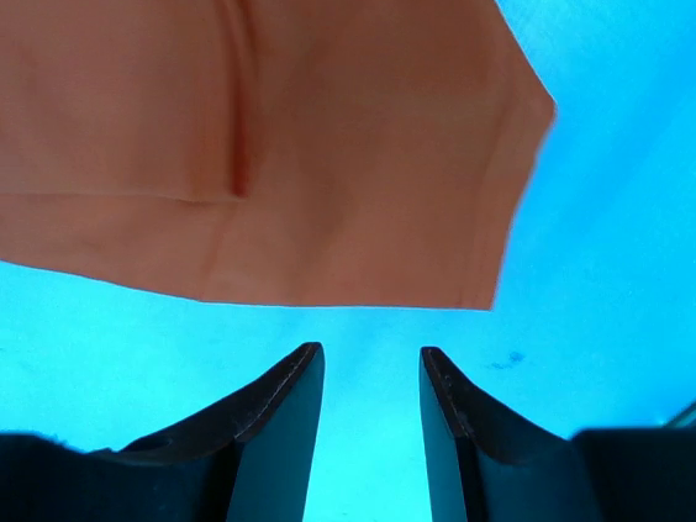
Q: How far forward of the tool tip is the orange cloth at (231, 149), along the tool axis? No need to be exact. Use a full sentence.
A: The fingertips would draw level with the orange cloth at (231, 149) after a forward move of 3 inches.
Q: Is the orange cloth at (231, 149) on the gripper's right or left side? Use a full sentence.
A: In this image, the orange cloth at (231, 149) sits on the gripper's left.
